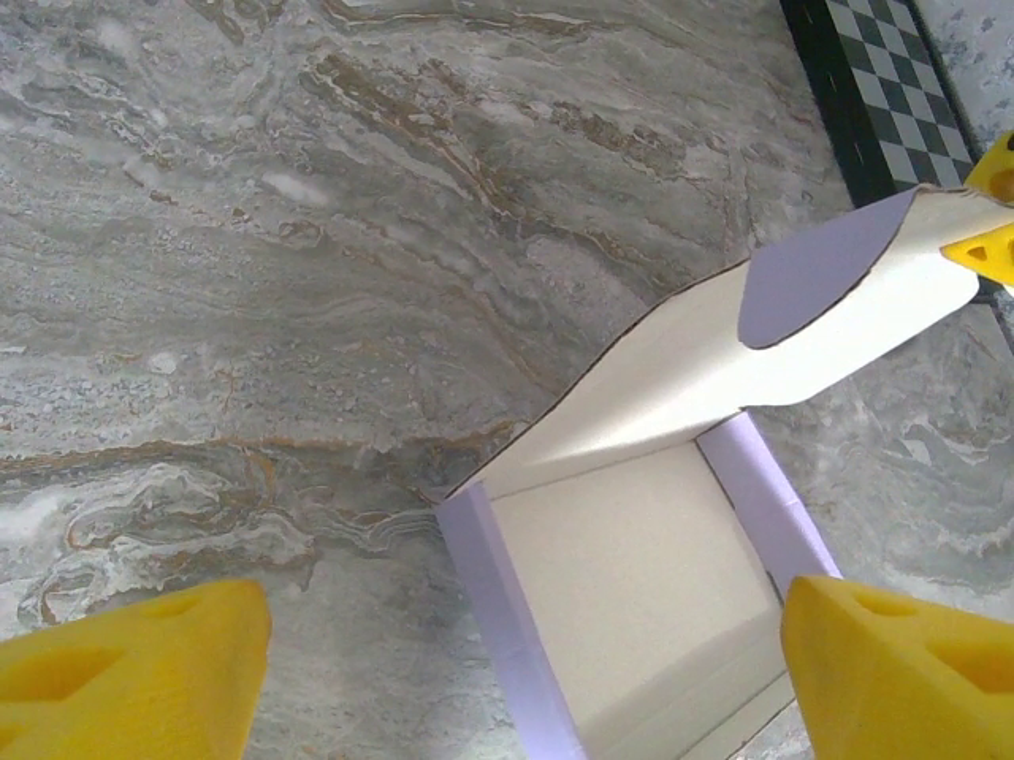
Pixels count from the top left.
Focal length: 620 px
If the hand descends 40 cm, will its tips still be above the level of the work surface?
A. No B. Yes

A

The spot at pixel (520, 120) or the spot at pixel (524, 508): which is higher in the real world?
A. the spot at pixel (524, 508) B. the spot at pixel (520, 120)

A

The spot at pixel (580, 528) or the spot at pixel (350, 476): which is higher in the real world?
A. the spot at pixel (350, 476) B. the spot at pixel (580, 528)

B

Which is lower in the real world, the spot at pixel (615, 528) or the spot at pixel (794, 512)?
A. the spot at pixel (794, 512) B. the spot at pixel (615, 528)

B

